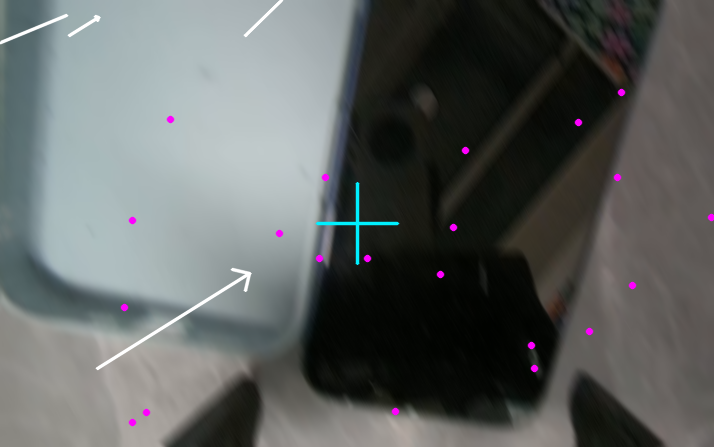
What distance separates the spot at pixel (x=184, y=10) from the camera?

8.4 centimeters

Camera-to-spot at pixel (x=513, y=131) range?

8.3 centimeters

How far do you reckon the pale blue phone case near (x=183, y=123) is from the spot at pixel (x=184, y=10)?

2.5 centimeters

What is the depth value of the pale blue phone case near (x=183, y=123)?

8.9 centimeters

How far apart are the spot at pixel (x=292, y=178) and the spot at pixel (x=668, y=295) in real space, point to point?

11.6 centimeters

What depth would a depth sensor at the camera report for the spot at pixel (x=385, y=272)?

9.3 centimeters

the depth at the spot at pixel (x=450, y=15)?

7.9 centimeters

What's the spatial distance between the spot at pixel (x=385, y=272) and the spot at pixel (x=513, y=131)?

5.1 centimeters

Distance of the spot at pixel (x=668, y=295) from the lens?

8.9 centimeters

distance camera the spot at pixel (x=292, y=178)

9.0 centimeters

